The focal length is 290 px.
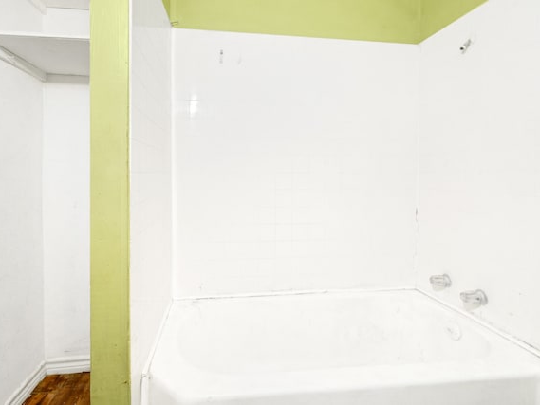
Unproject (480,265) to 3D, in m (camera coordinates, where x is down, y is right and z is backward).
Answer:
(0.30, 1.00, -1.42)

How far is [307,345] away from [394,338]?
0.49 meters

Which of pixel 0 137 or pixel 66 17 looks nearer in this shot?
pixel 0 137

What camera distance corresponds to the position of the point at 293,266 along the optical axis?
1746mm

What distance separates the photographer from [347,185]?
1.78 m

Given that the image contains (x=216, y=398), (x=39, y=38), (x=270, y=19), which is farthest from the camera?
(x=270, y=19)

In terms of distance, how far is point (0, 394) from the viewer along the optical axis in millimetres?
1409

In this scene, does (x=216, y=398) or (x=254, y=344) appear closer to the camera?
(x=216, y=398)

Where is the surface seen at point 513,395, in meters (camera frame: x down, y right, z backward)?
(0.68, 0.86, -1.07)

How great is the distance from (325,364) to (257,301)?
1.67 ft

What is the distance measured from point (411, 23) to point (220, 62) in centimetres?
119

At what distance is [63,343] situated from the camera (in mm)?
1835

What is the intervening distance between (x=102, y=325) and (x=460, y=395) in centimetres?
120

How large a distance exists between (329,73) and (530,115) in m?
0.96

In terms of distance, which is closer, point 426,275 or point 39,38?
point 39,38

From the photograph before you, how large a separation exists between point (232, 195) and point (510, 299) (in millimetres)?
1373

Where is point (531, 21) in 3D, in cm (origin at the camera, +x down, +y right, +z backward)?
(-71, 103, -119)

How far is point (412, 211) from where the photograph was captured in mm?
1867

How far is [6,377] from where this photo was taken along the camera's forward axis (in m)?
1.45

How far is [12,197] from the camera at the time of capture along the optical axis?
4.87ft

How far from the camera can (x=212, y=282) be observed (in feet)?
5.48

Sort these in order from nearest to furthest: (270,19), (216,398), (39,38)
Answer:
(216,398) → (39,38) → (270,19)

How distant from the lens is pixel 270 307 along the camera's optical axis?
1647 millimetres
